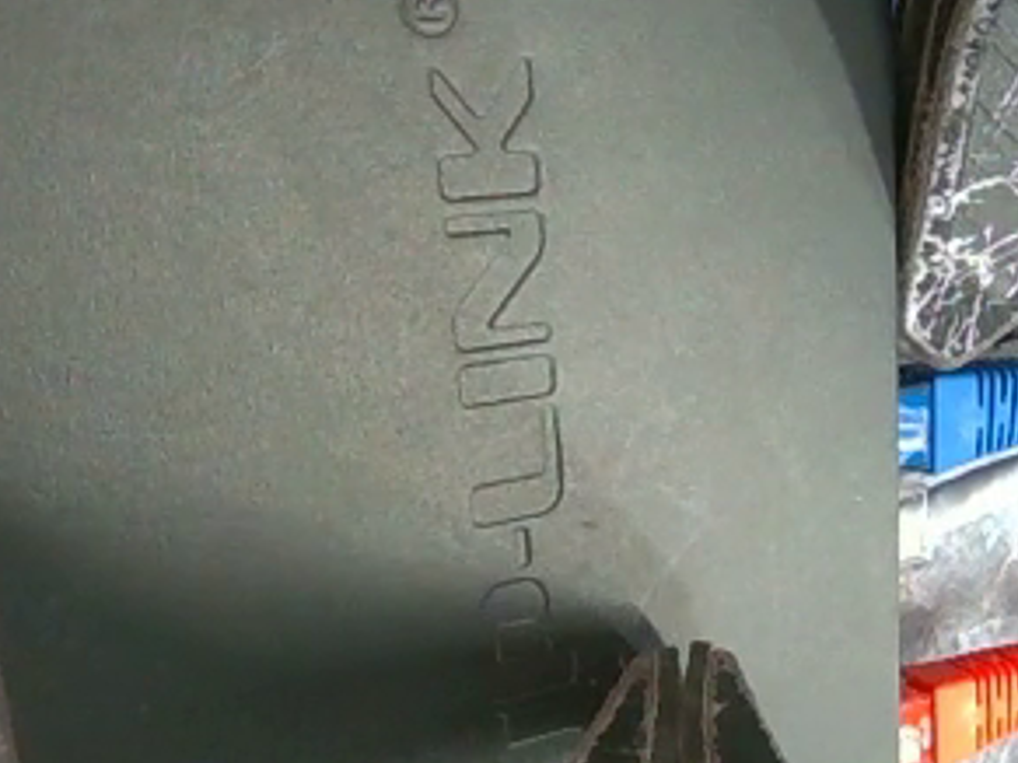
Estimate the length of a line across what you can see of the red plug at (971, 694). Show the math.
Physical span: about 1.3 cm
Endpoints: (964, 654), (982, 747)
Span in pixels = sqrt((982 - 964)^2 + (747 - 654)^2) = 95 px
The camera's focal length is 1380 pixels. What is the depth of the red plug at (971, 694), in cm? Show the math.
Depth = focal length * physical span / span in pixels = 1380 * 1.3 / 95 = 18.9 cm
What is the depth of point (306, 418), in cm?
13.0
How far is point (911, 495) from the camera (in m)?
0.194
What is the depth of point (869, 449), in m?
0.162
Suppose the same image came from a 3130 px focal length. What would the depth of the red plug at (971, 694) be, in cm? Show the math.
Depth = focal length * physical span / span in pixels = 3130 * 1.3 / 95 = 42.8 cm
